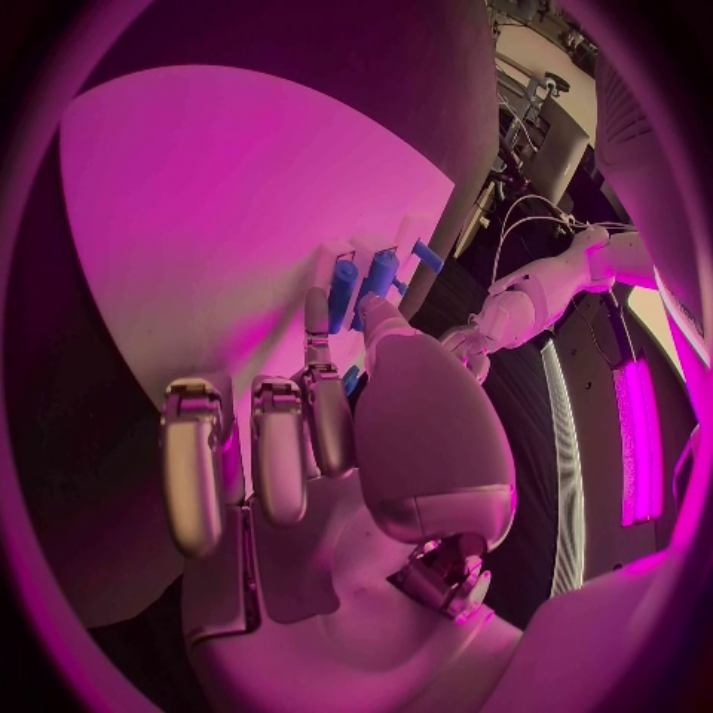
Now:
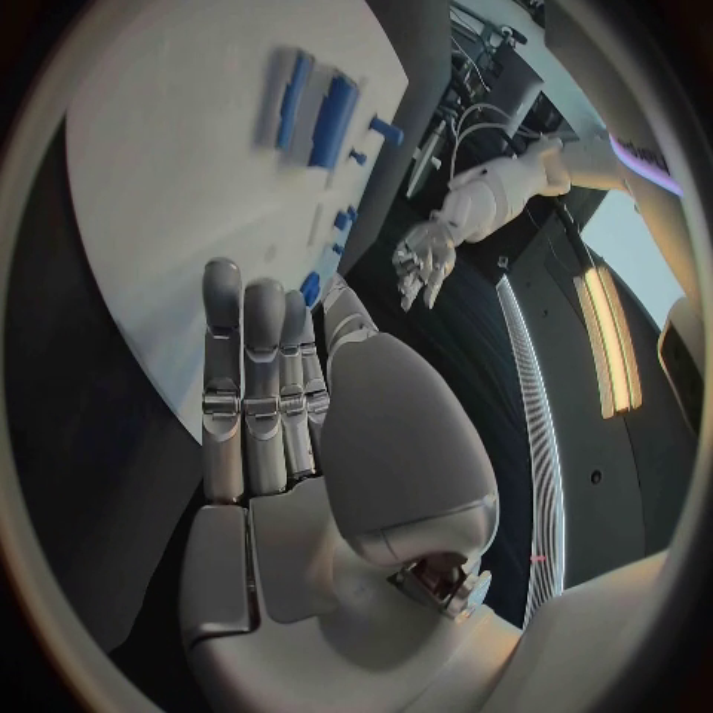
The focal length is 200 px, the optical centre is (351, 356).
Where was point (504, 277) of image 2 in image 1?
[550, 341]
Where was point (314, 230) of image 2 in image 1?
[355, 344]
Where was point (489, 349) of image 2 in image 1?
[527, 422]
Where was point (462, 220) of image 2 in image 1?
[499, 335]
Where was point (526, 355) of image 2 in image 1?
[566, 429]
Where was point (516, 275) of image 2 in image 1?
[562, 340]
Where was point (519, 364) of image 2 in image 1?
[558, 438]
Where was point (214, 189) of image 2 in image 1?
[269, 368]
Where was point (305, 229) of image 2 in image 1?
[347, 348]
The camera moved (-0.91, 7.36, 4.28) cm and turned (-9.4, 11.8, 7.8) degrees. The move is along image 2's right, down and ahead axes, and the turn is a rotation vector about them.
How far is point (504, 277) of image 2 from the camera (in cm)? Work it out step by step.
In image 1: (550, 341)
Lens distortion: too large to triangulate
Estimated depth ≈ 255.4 cm
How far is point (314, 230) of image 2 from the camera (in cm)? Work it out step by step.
In image 1: (355, 344)
Lens distortion: too large to triangulate
Estimated depth ≈ 24.1 cm
